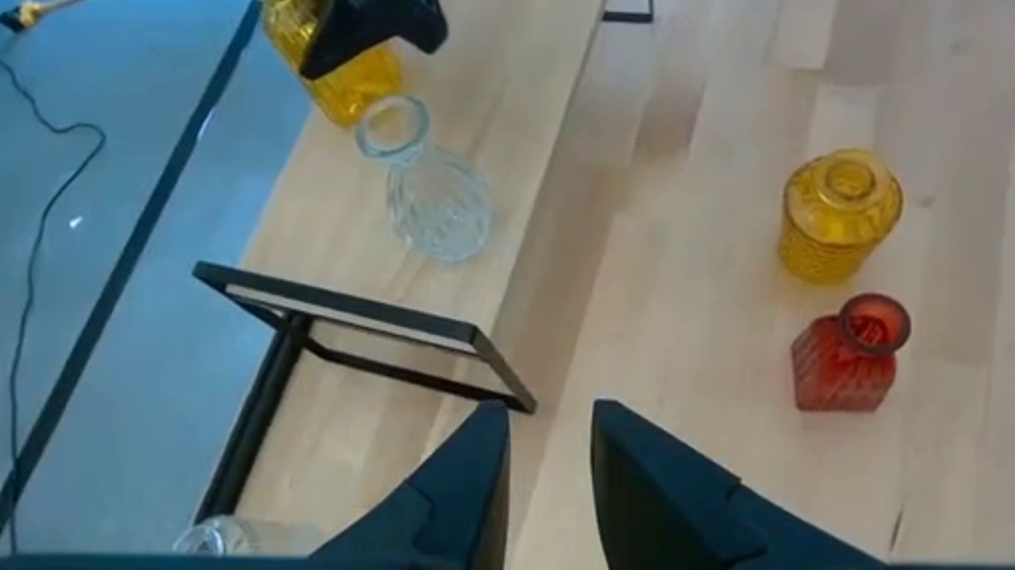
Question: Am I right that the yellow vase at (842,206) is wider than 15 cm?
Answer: No.

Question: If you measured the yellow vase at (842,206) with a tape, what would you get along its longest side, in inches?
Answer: 4.0 in.

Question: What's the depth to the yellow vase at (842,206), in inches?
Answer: 16.2 in.

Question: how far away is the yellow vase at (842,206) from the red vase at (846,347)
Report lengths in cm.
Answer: 9.6 cm.

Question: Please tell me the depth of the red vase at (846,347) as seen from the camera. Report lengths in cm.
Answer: 37.8 cm.

